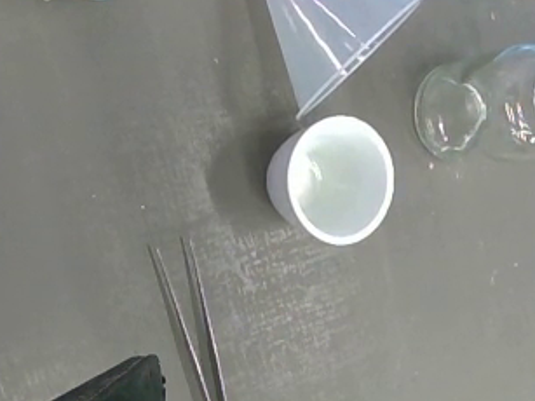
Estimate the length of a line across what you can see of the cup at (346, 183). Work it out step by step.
True size ≈ 4.6 cm
Opposite edges: (283, 147), (387, 207)
Size in the image = √((387 - 283)² + (207 - 147)²) = 120 px
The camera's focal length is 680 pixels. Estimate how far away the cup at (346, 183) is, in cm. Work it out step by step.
Depth = focal length × true size / size in the image = 680 × 4.6 / 120 = 26.1 cm
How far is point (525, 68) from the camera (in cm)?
25.3
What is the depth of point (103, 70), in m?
0.237
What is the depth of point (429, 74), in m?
0.303
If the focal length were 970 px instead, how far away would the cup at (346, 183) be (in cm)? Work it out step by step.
Depth = focal length × true size / size in the image = 970 × 4.6 / 120 = 37.2 cm
